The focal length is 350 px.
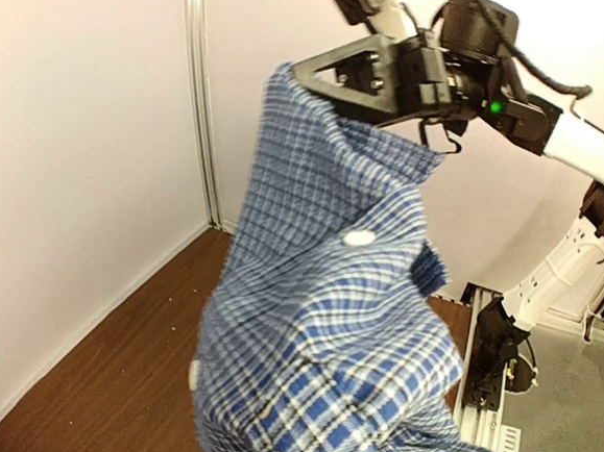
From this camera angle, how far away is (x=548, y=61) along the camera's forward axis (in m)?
0.445

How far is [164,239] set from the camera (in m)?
0.849

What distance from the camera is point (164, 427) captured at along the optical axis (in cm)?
47.5

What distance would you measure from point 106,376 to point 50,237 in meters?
0.280

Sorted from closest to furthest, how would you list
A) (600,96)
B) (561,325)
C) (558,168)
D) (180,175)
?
(600,96) < (558,168) < (561,325) < (180,175)

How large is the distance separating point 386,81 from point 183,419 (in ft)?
1.816

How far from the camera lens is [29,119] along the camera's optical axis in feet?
1.505

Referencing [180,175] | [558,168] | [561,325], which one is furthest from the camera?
[180,175]

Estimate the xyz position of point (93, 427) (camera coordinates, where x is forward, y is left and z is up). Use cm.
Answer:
(45.6, 36.0, -33.6)

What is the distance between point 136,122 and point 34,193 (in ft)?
0.874

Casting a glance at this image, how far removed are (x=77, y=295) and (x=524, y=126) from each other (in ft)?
2.639

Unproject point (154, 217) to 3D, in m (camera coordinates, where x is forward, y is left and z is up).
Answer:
(0.803, 0.357, 0.024)

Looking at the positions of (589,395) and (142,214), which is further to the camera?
(142,214)

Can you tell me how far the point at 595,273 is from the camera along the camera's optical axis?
54.2 cm

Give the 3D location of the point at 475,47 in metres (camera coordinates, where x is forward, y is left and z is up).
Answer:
(0.253, -0.148, 0.158)

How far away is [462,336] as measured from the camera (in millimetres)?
624

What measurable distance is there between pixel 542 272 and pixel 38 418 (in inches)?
35.00

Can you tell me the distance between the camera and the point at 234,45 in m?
0.709

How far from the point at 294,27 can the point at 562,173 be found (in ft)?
1.952

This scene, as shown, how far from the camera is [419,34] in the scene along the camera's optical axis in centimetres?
22.0

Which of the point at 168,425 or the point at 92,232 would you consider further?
the point at 92,232

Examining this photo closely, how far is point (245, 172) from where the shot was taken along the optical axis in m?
0.875

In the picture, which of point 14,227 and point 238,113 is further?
point 238,113
